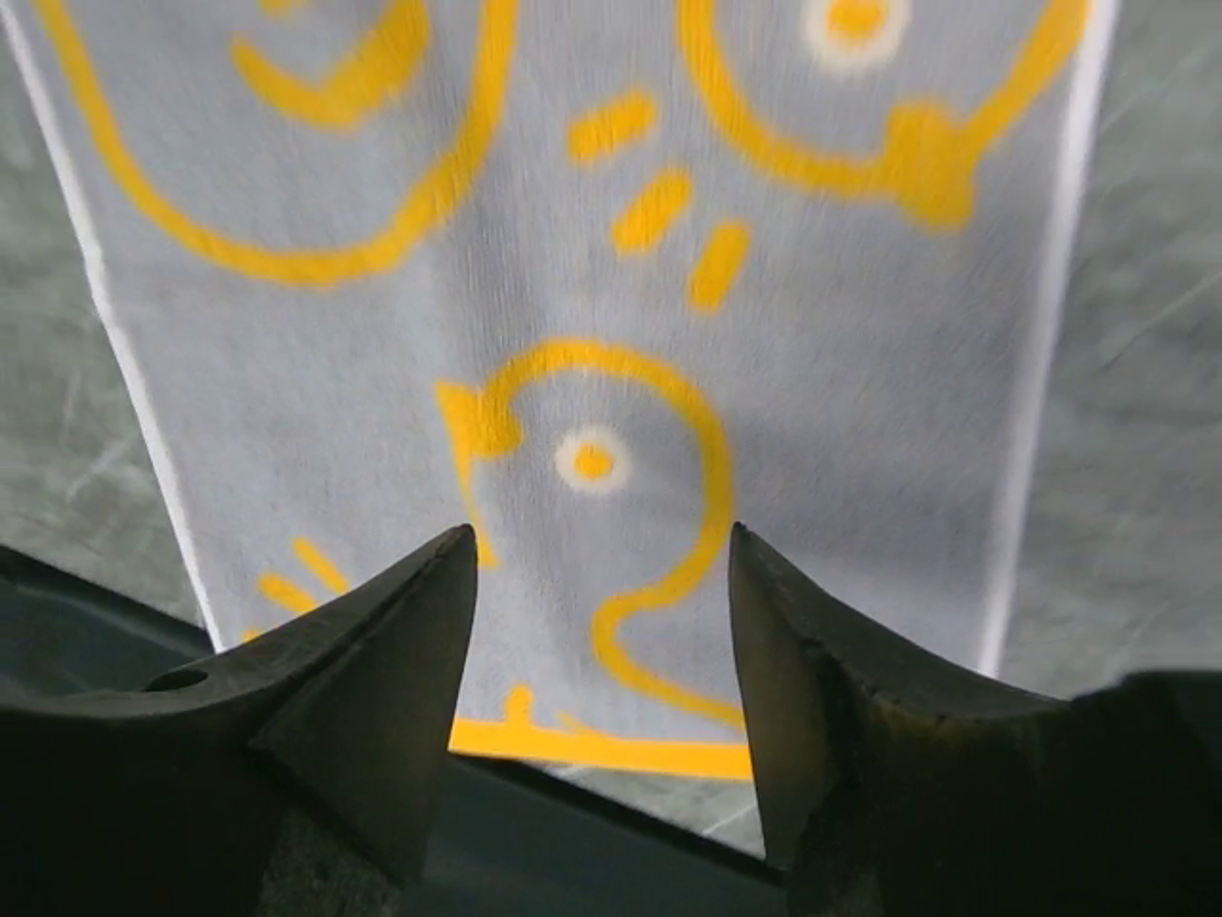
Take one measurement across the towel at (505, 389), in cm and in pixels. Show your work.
Real size ≈ 24.3 cm
Edges: (130, 389), (1041, 389)
Apparent size = 1041 − 130 = 911 px
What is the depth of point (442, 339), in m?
0.19
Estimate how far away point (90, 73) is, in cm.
18.0
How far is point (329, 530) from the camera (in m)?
0.22
